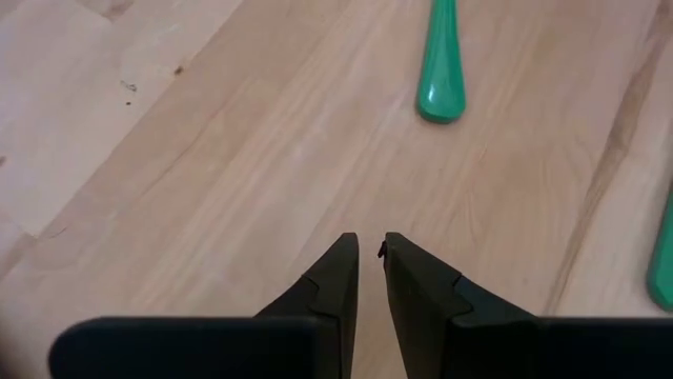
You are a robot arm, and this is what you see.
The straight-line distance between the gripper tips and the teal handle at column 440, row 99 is 0.086 m.
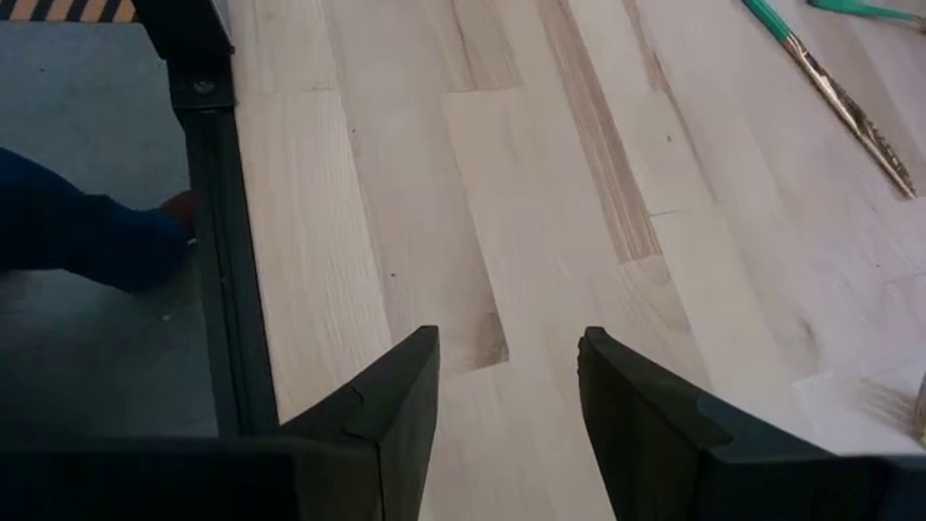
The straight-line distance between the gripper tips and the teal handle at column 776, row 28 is 0.330 m.
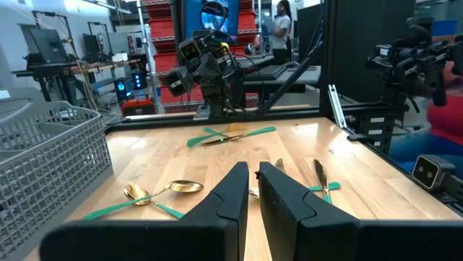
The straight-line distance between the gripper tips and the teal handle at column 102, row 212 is 0.374 m.
